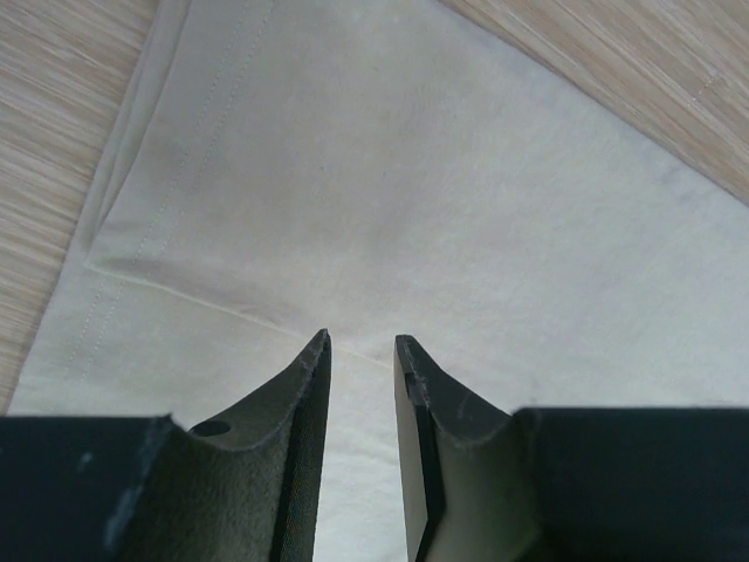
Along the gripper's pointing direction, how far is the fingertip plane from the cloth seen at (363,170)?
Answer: 6.6 centimetres
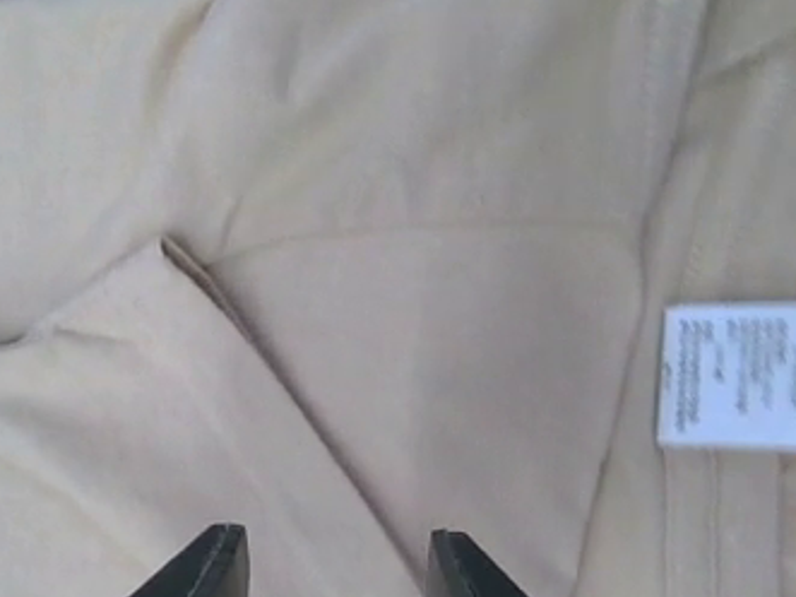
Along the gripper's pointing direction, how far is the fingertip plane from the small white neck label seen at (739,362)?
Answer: 6.1 centimetres
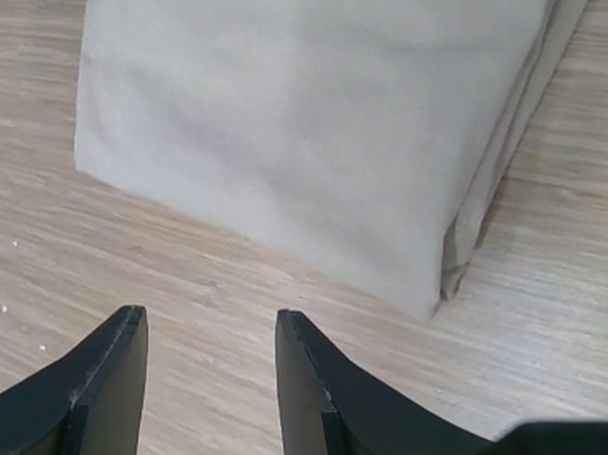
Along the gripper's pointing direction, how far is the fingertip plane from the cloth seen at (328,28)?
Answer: 17.7 centimetres
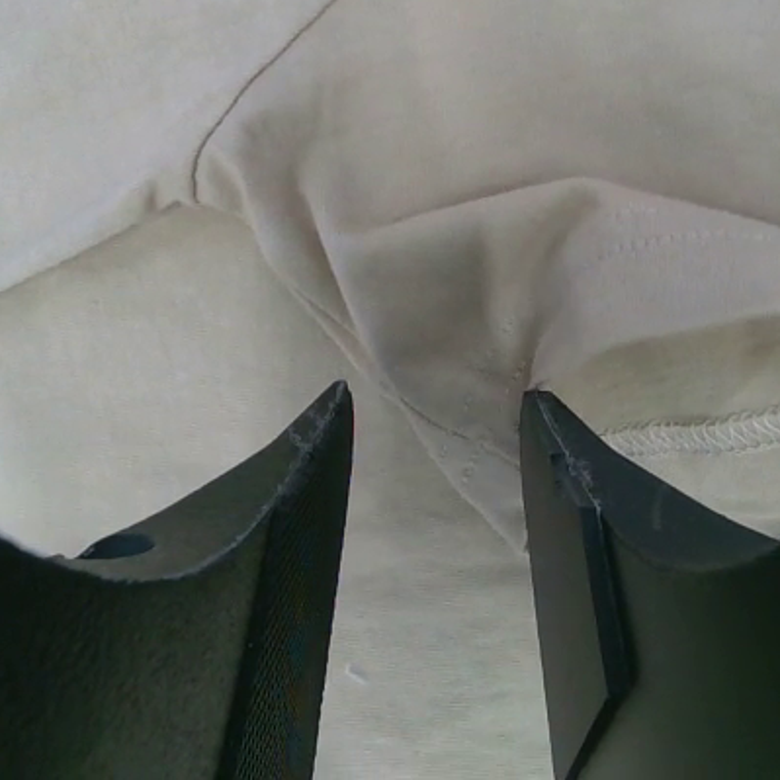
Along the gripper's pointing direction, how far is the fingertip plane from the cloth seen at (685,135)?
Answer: 4.4 centimetres
